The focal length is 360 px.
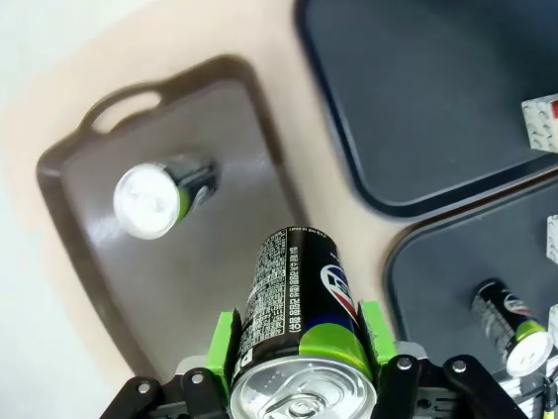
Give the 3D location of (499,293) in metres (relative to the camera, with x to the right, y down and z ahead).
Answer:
(0.240, 0.091, 0.332)

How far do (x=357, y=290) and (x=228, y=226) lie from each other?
0.521ft

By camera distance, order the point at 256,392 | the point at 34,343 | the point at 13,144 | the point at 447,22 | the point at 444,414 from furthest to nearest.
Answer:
the point at 34,343
the point at 13,144
the point at 447,22
the point at 256,392
the point at 444,414

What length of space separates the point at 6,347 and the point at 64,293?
0.851 feet

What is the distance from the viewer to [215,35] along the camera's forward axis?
1.078ft

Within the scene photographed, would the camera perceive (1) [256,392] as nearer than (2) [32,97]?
Yes

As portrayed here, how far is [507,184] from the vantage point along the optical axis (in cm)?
33.4

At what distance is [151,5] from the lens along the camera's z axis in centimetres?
32.5

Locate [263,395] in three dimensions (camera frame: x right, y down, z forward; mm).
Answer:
(-6, 73, 129)

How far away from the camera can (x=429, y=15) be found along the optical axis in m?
0.300

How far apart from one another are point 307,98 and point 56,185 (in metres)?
0.311

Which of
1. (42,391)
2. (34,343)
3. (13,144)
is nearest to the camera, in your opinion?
(13,144)

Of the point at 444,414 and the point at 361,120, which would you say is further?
the point at 361,120

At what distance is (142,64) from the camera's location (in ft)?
1.123

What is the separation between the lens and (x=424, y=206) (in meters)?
0.351

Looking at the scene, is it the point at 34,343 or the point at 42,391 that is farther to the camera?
the point at 42,391

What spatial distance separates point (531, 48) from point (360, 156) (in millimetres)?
235

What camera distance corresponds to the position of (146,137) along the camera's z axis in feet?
1.176

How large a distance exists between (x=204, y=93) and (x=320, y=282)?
0.244m

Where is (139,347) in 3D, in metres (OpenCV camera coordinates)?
(-0.188, 0.183, 0.432)

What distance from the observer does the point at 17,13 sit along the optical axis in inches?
13.23

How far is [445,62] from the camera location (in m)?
0.311

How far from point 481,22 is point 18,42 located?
0.555 metres
